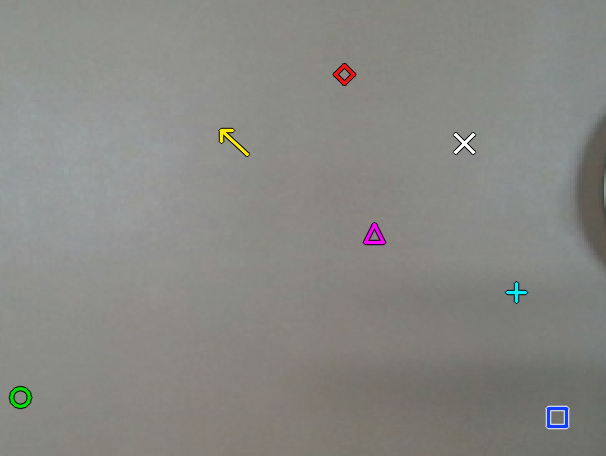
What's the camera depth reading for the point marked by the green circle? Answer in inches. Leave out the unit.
22.2
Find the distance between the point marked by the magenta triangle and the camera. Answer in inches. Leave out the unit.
23.0
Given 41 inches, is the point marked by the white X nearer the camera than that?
yep
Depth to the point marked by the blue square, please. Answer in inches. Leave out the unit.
23.4
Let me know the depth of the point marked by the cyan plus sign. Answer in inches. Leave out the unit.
23.3
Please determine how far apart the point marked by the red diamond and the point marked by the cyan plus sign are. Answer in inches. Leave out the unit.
9.9
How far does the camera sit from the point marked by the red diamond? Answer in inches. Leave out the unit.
22.9
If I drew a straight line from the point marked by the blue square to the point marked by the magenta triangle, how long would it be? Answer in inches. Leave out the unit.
9.6
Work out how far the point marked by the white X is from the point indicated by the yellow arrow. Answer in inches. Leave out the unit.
8.6
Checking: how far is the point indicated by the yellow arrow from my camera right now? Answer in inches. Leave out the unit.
22.7
